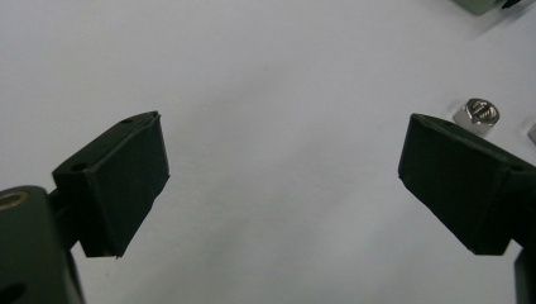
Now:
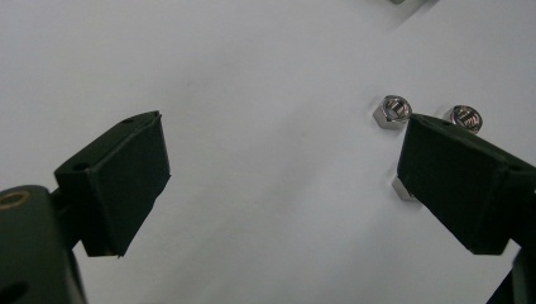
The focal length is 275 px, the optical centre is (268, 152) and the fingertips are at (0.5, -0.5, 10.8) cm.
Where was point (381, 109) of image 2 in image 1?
[466, 111]
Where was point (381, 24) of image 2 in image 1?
[459, 33]
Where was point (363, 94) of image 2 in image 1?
[441, 97]
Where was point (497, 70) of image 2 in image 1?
out of view
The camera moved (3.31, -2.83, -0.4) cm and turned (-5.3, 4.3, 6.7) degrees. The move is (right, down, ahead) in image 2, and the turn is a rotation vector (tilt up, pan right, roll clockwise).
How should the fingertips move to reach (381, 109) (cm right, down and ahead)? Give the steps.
Same point in image 1: (466, 111)
Lens distortion: small
With the camera's turn undone = (466, 111) rotated by (5.3, -4.3, -6.7) degrees = (433, 66)
Shift in x = 433 - 381 = 52 px
Pixels from centre = 433 - 268 = 165 px
Depth = (focal length * move right - pixels from centre * move ahead) / shift = (275 * 3.31 - 165 * (-0.4)) / 52 = (910.25 - (-66)) / 52 = 976.25 / 52 = 18.8 cm
Right of the camera = (x - centre x) * depth / focal length = (381 - 268) * 18.8 / 275 = 7.7 cm
Down from the camera = (y - centre y) * depth / focal length = (109 - 152) * 18.8 / 275 = -2.9 cm
Offset = (right, down, depth) - fingertips = (7.7, -2.9, 18.8) - (0.5, -0.5, 10.8) = (7.2, -2.4, 8.0) cm
Would the fingertips close on that exact spot? no
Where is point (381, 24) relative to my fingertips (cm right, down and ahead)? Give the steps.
Same point in image 1: (459, 33)
Lens distortion: small
With the camera's turn undone = (459, 33) rotated by (5.3, -4.3, -6.7) degrees = (422, -13)
Shift in x = 422 - 381 = 41 px
Pixels from centre = 422 - 268 = 154 px
Depth = (focal length * move right - pixels from centre * move ahead) / shift = (275 * 3.31 - 154 * (-0.4)) / 41 = (910.25 - (-61.6)) / 41 = 971.85 / 41 = 23.7 cm
Right of the camera = (x - centre x) * depth / focal length = (381 - 268) * 23.7 / 275 = 9.7 cm
Down from the camera = (y - centre y) * depth / focal length = (24 - 152) * 23.7 / 275 = -11.0 cm
Offset = (right, down, depth) - fingertips = (9.7, -11.0, 23.7) - (0.5, -0.5, 10.8) = (9.2, -10.5, 12.9) cm
Would the fingertips close on that exact spot? no
